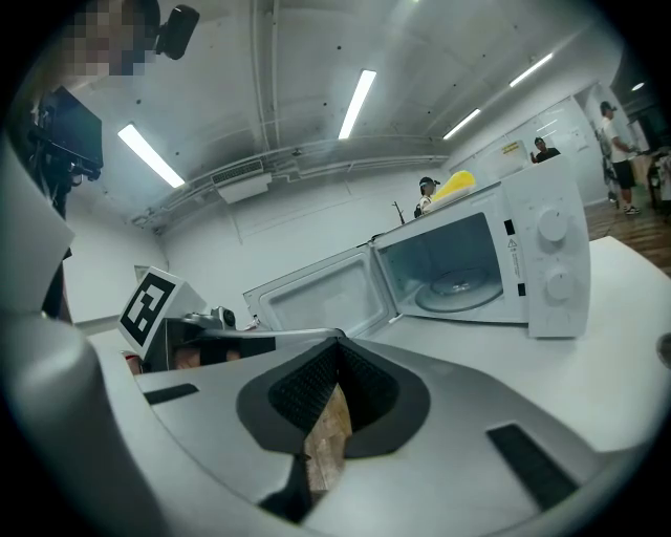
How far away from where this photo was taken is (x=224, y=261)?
276.9cm

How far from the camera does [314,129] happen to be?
260.3cm

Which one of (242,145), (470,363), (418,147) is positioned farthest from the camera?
(418,147)

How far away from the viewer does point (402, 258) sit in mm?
493

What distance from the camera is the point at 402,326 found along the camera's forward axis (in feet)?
1.33

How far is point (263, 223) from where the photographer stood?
9.902ft

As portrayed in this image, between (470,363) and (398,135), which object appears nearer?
(470,363)

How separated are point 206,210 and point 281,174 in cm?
183.7

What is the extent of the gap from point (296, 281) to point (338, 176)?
12.148 ft

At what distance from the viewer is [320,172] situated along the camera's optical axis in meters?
3.11

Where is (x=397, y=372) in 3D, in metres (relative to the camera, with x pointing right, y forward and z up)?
(0.028, 0.062, -0.050)

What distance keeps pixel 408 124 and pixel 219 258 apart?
207.06 inches

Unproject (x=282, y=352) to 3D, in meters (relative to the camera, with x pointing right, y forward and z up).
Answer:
(-0.031, 0.080, -0.050)

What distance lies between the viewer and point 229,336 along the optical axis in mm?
95

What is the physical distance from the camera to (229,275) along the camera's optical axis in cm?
276.0

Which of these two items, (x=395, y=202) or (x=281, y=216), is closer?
(x=281, y=216)

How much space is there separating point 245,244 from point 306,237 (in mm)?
1241
